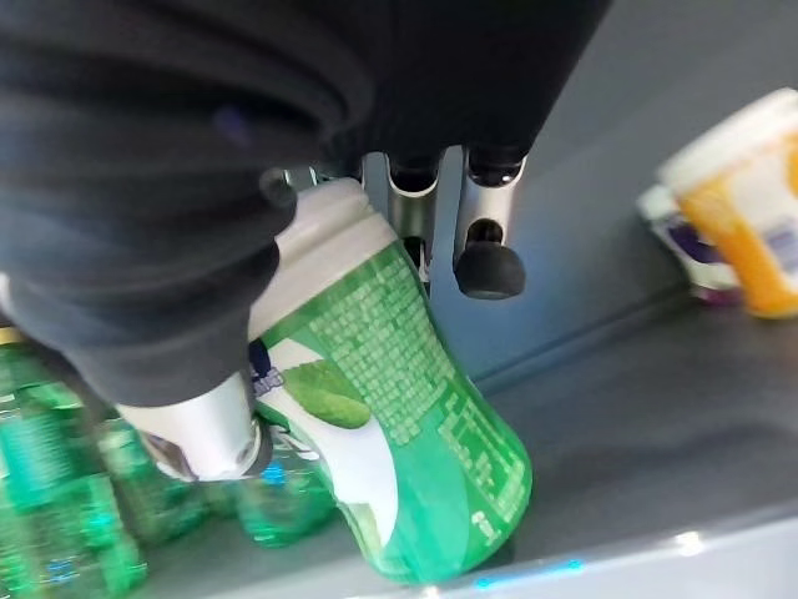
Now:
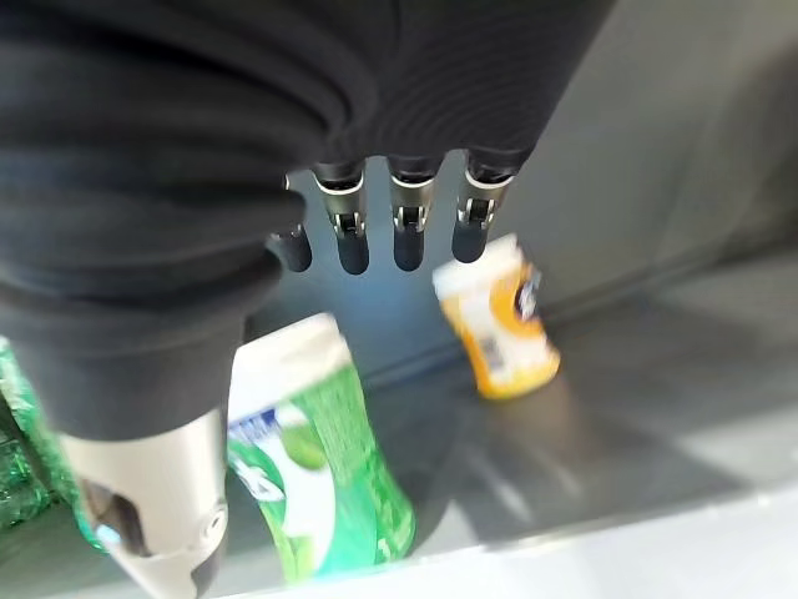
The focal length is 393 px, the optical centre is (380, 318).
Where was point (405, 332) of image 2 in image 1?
[558, 300]
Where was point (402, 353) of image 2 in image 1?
[556, 327]
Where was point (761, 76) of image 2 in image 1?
out of view
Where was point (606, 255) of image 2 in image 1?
out of view
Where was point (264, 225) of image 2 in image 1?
on the gripper
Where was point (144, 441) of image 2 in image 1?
on the gripper
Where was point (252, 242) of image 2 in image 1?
on the gripper
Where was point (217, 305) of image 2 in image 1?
on the gripper
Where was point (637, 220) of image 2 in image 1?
out of view
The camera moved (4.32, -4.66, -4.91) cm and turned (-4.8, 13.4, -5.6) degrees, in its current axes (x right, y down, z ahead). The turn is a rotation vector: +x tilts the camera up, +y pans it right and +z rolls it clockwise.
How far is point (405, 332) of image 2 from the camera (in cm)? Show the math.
Same point in image 1: (558, 300)
Lens distortion: small
With the camera's turn undone = (558, 300) rotated by (4.8, -13.4, 5.6) degrees = (459, 281)
Disparity in x = 459 − 405 = 54 px
Pixels from centre = 459 − 380 = 79 px
Depth = (focal length × move right − pixels from centre × move ahead) / disparity = (393 × 4.32 − 79 × (-4.91)) / 54 = (1697.76 − (-387.89)) / 54 = 2085.65 / 54 = 38.6 cm
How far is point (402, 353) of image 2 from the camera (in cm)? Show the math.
Same point in image 1: (556, 327)
Lens distortion: small
With the camera's turn undone = (556, 327) rotated by (4.8, -13.4, 5.6) degrees = (455, 306)
Disparity in x = 455 − 402 = 53 px
Pixels from centre = 455 − 380 = 75 px
Depth = (focal length × move right − pixels from centre × move ahead) / disparity = (393 × 4.32 − 75 × (-4.91)) / 53 = (1697.76 − (-368.25)) / 53 = 2066.01 / 53 = 39.0 cm
